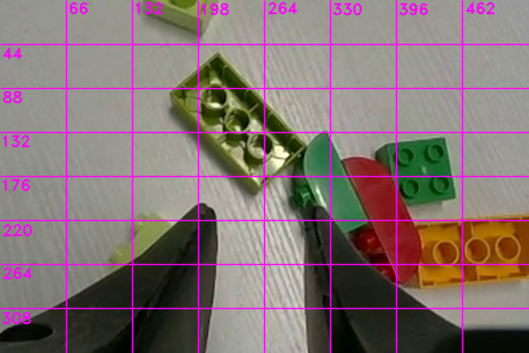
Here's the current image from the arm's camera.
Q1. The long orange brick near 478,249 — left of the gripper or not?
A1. no

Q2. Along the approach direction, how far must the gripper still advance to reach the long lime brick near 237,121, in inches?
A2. 5.1 in

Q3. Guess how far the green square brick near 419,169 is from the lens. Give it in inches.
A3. 12.4 in

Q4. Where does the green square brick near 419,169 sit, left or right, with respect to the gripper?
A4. right

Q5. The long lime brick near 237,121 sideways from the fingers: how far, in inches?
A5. left 0.7 in

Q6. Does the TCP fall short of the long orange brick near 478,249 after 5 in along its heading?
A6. no

